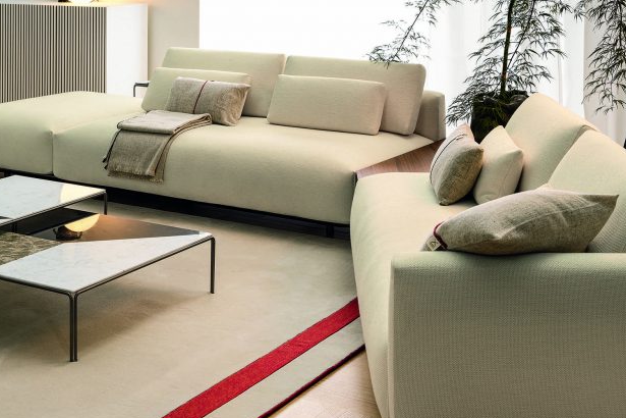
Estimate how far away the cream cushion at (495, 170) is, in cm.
354.3
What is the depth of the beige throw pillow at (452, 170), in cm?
363.7
